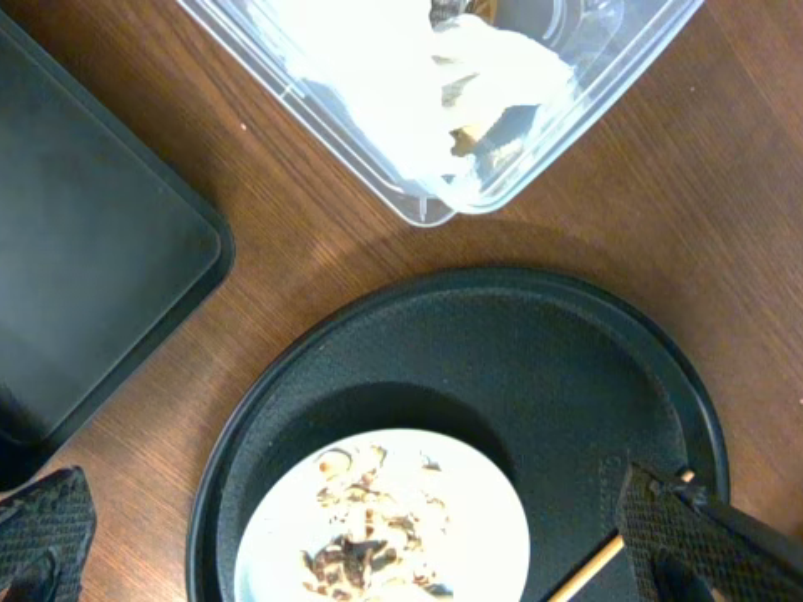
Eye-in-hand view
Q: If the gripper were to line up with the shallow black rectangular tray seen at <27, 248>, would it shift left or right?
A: left
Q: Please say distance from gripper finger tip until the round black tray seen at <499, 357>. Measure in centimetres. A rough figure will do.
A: 27
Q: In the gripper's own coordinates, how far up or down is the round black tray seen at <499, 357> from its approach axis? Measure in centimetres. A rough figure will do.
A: 11 down
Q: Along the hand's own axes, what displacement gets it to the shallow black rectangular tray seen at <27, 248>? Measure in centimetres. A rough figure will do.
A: 18 to the left / 3 down / 20 forward
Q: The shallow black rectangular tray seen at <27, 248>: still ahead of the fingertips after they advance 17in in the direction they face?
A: No.
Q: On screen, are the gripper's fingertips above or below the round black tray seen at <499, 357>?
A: Below.
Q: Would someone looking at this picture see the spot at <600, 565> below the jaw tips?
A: Yes.
